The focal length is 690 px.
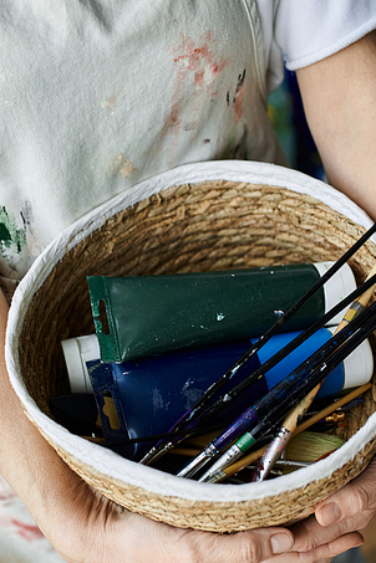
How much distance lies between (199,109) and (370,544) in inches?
30.7

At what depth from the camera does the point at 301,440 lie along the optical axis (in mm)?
483

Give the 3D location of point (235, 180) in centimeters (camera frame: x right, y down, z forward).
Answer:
(4, -8, 52)

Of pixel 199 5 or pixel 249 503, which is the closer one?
pixel 249 503

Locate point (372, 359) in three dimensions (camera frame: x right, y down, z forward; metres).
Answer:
(0.13, 0.06, 0.50)

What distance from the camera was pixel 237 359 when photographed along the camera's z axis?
475 mm

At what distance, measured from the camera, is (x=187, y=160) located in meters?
0.53

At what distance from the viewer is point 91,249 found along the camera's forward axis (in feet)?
1.67

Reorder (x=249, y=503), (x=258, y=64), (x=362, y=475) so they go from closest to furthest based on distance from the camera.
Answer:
(x=249, y=503), (x=362, y=475), (x=258, y=64)

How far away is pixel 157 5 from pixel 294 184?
16 centimetres

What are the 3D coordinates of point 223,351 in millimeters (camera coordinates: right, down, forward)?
(25, 48, 483)

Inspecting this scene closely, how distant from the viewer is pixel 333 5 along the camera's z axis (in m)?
0.49

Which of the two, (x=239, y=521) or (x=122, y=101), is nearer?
(x=239, y=521)

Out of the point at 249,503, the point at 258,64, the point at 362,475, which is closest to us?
the point at 249,503

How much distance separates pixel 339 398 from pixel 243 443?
0.11 meters

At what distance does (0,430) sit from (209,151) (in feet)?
0.82

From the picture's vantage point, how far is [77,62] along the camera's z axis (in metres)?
0.43

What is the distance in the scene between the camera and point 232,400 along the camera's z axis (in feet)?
1.45

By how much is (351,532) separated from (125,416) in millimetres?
162

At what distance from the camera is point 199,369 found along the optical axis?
0.47 meters

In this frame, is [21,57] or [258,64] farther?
[258,64]

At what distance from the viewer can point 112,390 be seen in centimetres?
47

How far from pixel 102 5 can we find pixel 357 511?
340 millimetres
